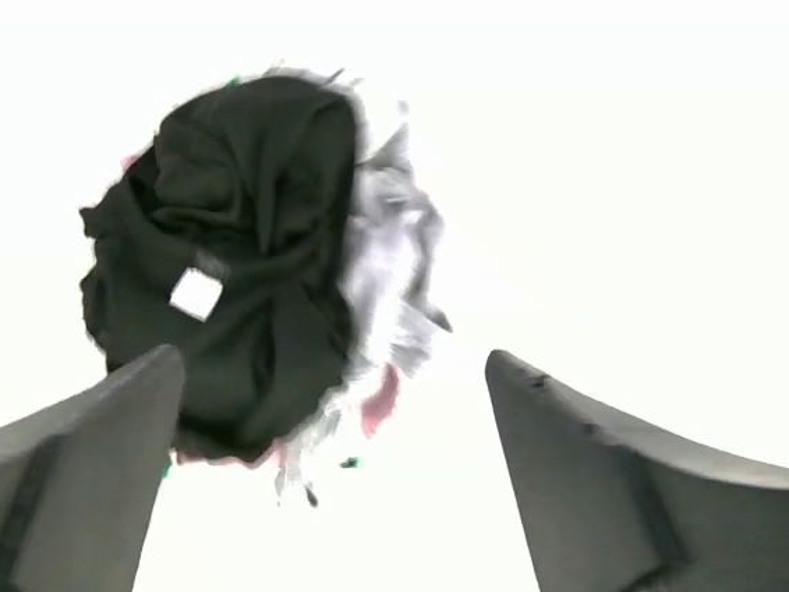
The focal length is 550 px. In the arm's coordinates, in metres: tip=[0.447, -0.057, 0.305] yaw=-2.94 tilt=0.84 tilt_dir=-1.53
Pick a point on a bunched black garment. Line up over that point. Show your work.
Bunched black garment: at (246, 265)
Where the gripper would land: (291, 309)
Error right in the image ≈ -0.024 m
Error up in the image ≈ 0.023 m
Image right, in the arm's axes = (cos(yaw), sin(yaw)) = (cos(-2.94), sin(-2.94)) = (-0.980, -0.200)
Image up, in the arm's axes = (-sin(yaw), cos(yaw)) = (0.200, -0.980)
Move = error right × image right + error up × image up = -0.024 × (-0.980, -0.200) + 0.023 × (0.200, -0.980) = (0.028, -0.018) m
Target = tip + move = (0.447, -0.057) + (0.028, -0.018) = (0.475, -0.075) m
Distance to move = √(0.028² + (-0.018)²) = 0.033 m
Lined up to begin with (within 0.02 m)? 0.033 ≥ 0.02, so no
